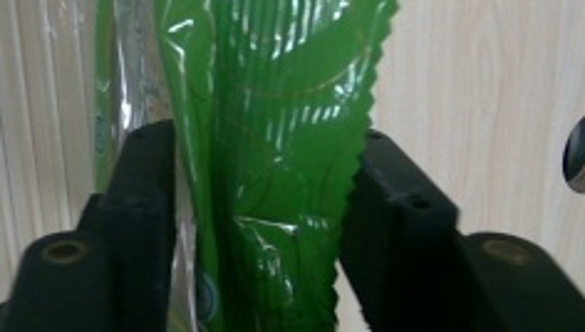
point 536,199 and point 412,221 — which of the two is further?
point 536,199

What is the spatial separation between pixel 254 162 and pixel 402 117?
19.5cm

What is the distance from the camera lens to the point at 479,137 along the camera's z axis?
0.948 feet

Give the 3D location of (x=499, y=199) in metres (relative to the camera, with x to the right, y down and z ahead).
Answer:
(0.107, 0.017, 0.307)

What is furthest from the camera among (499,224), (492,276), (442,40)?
(499,224)

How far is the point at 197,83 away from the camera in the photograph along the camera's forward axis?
2.91 inches

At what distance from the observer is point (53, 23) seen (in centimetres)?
17.7

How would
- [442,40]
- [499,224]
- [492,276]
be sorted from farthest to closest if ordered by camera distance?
[499,224]
[442,40]
[492,276]

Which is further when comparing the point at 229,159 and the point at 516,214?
the point at 516,214

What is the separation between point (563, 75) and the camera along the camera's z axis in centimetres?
30.7

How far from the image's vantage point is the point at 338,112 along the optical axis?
3.02 inches

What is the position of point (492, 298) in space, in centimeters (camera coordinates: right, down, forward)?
(2.2, 1.5, 6.7)

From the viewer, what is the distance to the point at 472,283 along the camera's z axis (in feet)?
0.235

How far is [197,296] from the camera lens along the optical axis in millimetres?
84

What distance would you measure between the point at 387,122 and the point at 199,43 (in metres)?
0.195

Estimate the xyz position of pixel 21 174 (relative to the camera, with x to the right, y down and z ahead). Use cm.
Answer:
(-9.9, 0.4, 18.5)

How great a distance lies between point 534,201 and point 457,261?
0.267m

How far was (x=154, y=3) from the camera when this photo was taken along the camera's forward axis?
0.233ft

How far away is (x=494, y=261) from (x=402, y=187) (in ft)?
0.052

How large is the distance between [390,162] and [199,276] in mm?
35

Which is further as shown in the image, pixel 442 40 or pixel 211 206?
pixel 442 40

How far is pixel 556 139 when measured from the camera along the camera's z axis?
12.45 inches
